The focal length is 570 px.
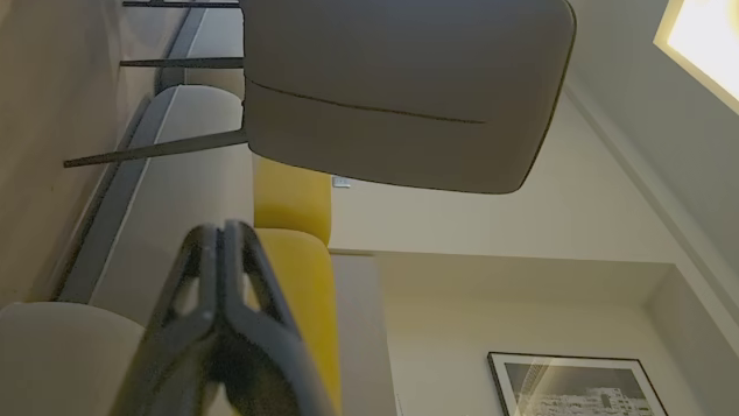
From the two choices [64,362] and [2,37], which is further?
[2,37]

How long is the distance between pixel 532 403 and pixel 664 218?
1.168m

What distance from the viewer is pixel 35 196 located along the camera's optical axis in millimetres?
991

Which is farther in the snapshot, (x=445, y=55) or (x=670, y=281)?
(x=670, y=281)

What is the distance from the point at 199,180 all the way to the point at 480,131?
0.698 meters

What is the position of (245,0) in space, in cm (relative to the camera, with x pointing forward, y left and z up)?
(98.7, 21.9, 37.5)

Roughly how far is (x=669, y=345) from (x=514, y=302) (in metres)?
0.673

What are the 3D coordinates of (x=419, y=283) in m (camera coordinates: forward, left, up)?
(3.020, -0.230, -0.374)

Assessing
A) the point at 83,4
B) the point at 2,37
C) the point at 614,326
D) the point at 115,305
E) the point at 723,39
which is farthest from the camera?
the point at 614,326

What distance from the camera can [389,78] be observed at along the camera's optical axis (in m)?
1.003

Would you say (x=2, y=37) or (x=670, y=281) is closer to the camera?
(x=2, y=37)

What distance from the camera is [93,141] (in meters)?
1.288

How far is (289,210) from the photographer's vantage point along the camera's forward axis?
2356mm

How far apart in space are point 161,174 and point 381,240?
5.486ft

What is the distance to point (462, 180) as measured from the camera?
1.123 m

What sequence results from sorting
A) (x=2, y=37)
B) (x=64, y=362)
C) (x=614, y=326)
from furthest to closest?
(x=614, y=326)
(x=2, y=37)
(x=64, y=362)

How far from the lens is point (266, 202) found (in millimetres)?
2328

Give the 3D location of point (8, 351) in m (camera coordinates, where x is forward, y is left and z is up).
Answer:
(0.621, 0.429, -0.177)

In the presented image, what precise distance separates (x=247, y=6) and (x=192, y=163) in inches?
21.97

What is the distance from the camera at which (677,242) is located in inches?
121.74

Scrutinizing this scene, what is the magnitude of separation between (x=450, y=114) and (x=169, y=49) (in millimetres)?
1376

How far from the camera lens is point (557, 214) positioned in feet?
10.256

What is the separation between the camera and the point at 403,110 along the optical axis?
1.031 meters
